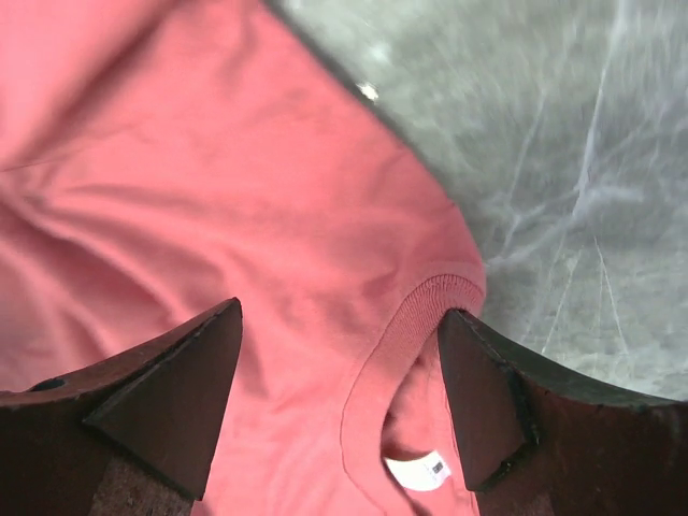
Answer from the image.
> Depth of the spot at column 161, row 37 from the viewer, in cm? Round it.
17 centimeters
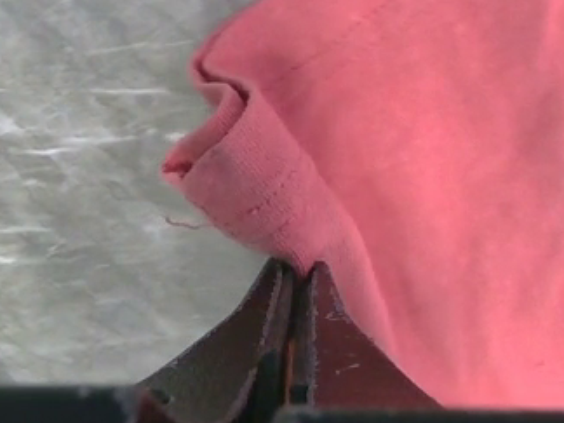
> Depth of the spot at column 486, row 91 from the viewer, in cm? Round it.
16 centimeters
